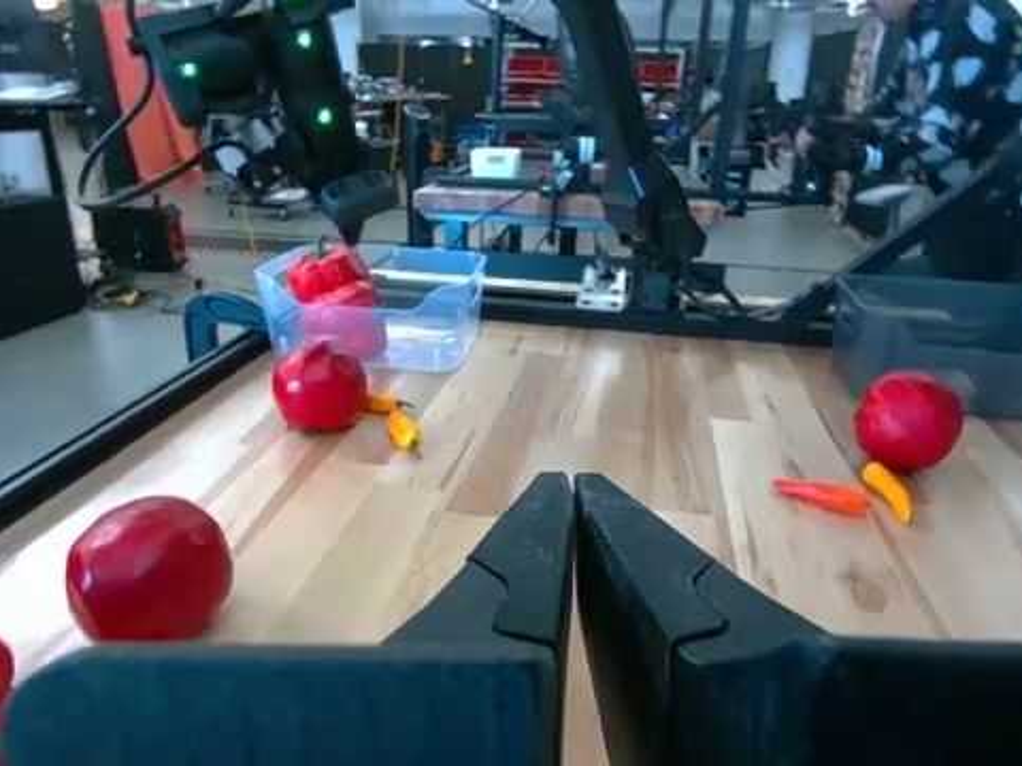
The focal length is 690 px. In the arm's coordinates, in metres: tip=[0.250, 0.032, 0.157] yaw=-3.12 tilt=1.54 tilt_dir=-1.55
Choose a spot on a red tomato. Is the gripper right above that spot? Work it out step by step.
Red tomato: at (147, 567)
Where the gripper would land: below the picture
Error right in the picture ≈ -0.163 m
Error up in the picture ≈ 0.146 m
Picture right, in the arm's axes = (cos(yaw), sin(yaw)) = (cos(-3.12), sin(-3.12)) = (-1.000, -0.022)
Picture up, in the arm's axes = (-sin(yaw), cos(yaw)) = (0.022, -1.000)
Move = error right × picture right + error up × picture up = -0.163 × (-1.000, -0.022) + 0.146 × (0.022, -1.000) = (0.166, -0.142) m
Target = tip + move = (0.250, 0.032) + (0.166, -0.142) = (0.416, -0.110) m
Length of the move = √(0.166² + (-0.142)²) = 0.218 m
Lined up (within 0.02 m)? 0.218 ≥ 0.02, so no
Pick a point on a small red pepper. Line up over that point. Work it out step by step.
Small red pepper: at (837, 498)
Where the gripper would land: below the picture
Error right in the picture ≈ 0.191 m
Error up in the picture ≈ 0.276 m
Picture right, in the arm's axes = (cos(yaw), sin(yaw)) = (cos(-3.12), sin(-3.12)) = (-1.000, -0.022)
Picture up, in the arm's axes = (-sin(yaw), cos(yaw)) = (0.022, -1.000)
Move = error right × picture right + error up × picture up = 0.191 × (-1.000, -0.022) + 0.276 × (0.022, -1.000) = (-0.185, -0.280) m
Target = tip + move = (0.250, 0.032) + (-0.185, -0.280) = (0.065, -0.248) m
Length of the move = √((-0.185)² + (-0.280)²) = 0.336 m
Already lined up (within 0.02 m)? 0.336 ≥ 0.02, so no
